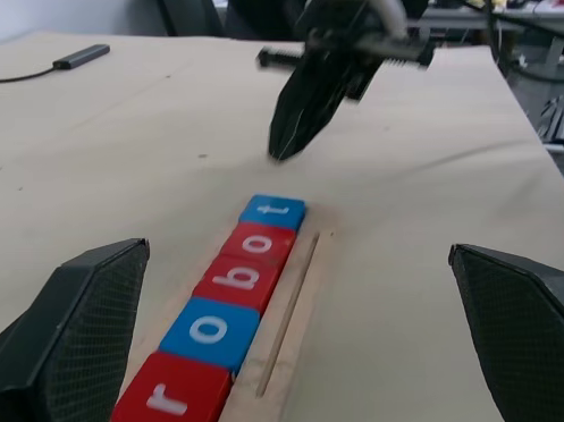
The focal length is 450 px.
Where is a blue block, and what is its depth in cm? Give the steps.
Position in the image: (212, 331)
Edge pixels: (176, 320), (250, 344)
Size in the image = √((250 - 176)² + (344 - 320)²) = 78 px
True size ≈ 3.4 cm
Depth = focal length · true size / size in the image = 450 · 3.4 / 78 = 19.6 cm
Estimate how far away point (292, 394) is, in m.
0.171
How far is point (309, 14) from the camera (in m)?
0.254
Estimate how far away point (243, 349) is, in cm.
17.6
